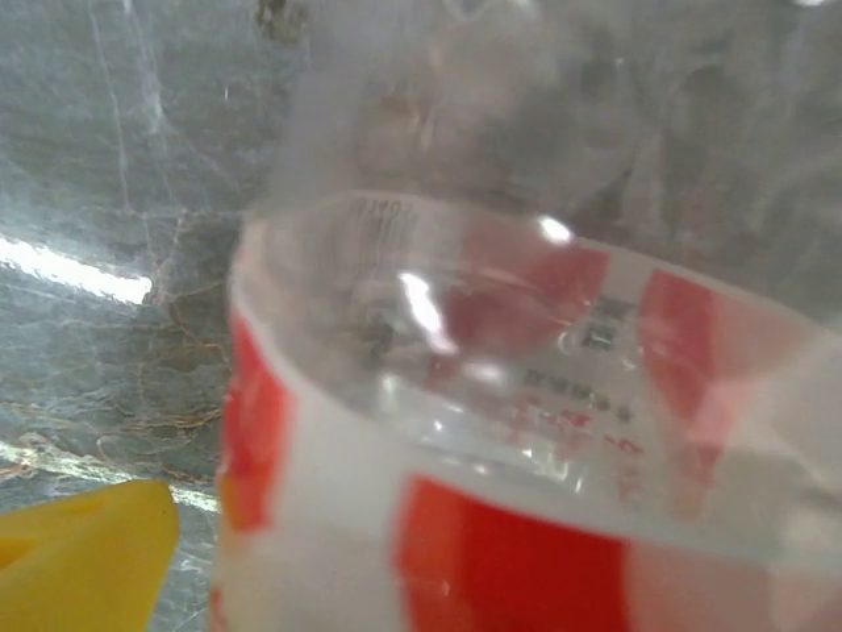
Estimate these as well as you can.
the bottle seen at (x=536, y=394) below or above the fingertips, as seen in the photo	above
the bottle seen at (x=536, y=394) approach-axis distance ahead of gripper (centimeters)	0.7
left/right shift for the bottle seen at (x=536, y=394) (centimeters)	1.9 to the right
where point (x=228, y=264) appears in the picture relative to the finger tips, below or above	above
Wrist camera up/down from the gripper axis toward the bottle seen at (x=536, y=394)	up
